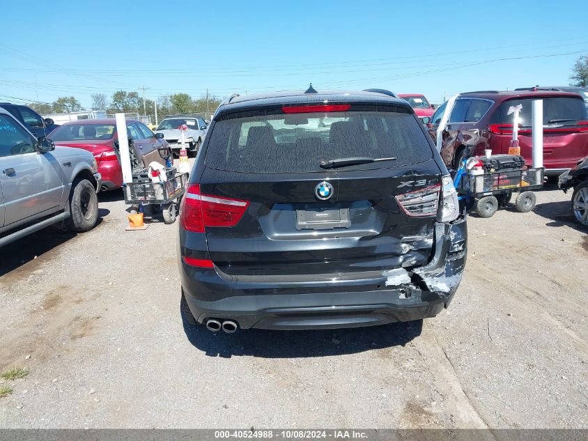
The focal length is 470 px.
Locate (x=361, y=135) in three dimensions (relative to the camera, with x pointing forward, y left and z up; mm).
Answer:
(3101, -449, 562)

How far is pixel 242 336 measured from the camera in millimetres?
3860

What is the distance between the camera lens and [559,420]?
272 cm

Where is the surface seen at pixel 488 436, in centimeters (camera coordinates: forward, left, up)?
(263, -109, -121)

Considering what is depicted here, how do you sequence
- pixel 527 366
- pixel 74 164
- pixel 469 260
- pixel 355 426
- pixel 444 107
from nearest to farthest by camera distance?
pixel 355 426
pixel 527 366
pixel 469 260
pixel 74 164
pixel 444 107

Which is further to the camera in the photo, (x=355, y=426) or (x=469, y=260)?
(x=469, y=260)

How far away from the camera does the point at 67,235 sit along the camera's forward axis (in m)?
7.27

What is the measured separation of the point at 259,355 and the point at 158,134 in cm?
1050

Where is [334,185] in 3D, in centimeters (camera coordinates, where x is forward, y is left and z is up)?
(285, -25, 21)

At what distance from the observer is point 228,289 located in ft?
9.61

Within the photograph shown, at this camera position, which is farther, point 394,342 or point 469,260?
point 469,260

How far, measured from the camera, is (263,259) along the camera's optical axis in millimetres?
2891

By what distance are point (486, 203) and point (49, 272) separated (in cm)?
622

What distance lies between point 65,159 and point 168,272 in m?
2.81

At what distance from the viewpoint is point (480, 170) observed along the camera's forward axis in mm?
7010

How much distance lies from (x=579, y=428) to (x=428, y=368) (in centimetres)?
95

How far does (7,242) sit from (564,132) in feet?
28.9

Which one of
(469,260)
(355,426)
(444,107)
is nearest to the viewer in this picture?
(355,426)

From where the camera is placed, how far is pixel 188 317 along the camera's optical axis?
349 centimetres

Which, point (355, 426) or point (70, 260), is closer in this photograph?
point (355, 426)

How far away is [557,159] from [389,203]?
22.7 feet

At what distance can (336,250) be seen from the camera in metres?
2.90

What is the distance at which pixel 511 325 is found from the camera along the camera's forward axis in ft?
12.7
